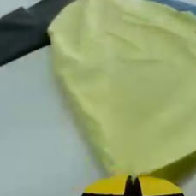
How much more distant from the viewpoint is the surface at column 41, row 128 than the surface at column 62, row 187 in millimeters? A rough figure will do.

33

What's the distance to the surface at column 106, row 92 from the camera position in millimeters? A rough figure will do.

187

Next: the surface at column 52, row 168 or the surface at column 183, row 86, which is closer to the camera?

surface at column 52, row 168

